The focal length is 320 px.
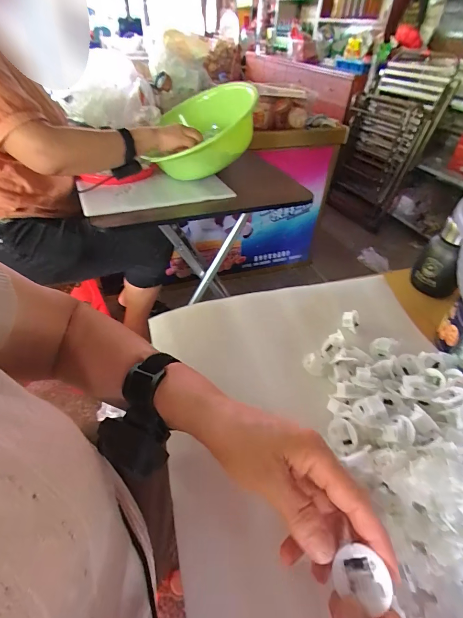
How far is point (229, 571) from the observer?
270mm

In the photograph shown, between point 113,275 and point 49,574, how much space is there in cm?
89.0

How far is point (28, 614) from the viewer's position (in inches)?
6.37

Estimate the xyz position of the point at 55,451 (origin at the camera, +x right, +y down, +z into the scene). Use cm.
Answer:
(-11.0, 8.8, 20.1)

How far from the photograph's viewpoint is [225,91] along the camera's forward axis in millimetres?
944

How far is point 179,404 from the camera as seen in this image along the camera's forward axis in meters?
0.264

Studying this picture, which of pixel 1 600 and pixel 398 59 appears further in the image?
pixel 398 59

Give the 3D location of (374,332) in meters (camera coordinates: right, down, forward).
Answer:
(0.200, 0.033, 0.454)

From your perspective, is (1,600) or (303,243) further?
(303,243)

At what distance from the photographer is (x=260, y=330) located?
1.552 feet

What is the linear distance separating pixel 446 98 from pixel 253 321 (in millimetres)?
1983

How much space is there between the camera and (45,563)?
0.567 feet

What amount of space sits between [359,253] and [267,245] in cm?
57.7

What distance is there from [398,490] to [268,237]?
147.4 centimetres

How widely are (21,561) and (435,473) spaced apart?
0.297 metres

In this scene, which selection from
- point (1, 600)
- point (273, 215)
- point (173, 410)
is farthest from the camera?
point (273, 215)

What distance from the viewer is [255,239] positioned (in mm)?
1609

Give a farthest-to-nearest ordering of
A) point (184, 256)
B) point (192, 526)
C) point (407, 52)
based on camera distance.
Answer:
point (407, 52)
point (184, 256)
point (192, 526)

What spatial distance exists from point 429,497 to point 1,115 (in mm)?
903

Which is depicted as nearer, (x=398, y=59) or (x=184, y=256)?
(x=184, y=256)

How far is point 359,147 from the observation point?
6.775 feet

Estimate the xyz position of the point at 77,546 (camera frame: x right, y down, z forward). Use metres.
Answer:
(-0.091, 0.140, 0.191)

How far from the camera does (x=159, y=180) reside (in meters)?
0.894
